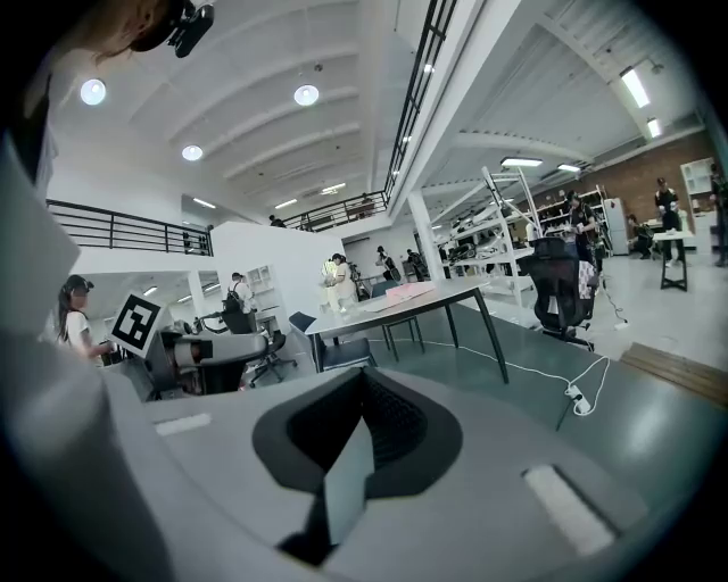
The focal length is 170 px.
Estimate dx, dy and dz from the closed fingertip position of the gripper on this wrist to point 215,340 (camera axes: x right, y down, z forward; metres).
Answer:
(-0.165, 0.011, 0.050)

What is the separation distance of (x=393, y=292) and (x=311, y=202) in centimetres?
897.1

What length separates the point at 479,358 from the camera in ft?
4.166

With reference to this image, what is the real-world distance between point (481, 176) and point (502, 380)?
4.844m

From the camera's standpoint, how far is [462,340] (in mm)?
1670

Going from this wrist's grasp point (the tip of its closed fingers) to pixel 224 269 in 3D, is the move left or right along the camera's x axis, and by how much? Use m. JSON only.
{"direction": "left", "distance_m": 4.266}

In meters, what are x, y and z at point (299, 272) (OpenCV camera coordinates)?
(-1.736, -0.347, 4.418)

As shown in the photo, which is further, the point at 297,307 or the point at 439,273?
the point at 297,307

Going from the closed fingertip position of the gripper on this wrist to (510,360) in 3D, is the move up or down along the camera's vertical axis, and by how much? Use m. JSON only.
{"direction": "down", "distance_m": 0.552}

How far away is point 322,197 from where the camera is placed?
27.946 feet

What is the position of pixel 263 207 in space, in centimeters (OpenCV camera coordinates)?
(-548.3, -421.1, 805.9)

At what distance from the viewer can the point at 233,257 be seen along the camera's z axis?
4.364 m

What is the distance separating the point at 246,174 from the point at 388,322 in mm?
8227

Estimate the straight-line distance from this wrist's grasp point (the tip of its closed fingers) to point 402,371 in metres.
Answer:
1.626

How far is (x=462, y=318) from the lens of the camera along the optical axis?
222.2 cm

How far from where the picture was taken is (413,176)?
287.2 centimetres

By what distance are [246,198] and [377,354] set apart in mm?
8899

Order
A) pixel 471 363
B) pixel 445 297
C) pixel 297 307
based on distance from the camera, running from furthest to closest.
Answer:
pixel 297 307 → pixel 471 363 → pixel 445 297

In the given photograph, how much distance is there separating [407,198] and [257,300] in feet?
15.471

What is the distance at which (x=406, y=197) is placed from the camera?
3660mm

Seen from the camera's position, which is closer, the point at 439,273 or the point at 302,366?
the point at 302,366

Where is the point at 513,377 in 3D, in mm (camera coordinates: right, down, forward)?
(1037, 648, 889)

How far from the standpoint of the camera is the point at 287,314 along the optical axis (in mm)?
4437

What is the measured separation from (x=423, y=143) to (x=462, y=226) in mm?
1389

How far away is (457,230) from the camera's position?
7.658 ft

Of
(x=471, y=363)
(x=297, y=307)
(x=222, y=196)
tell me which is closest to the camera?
(x=471, y=363)
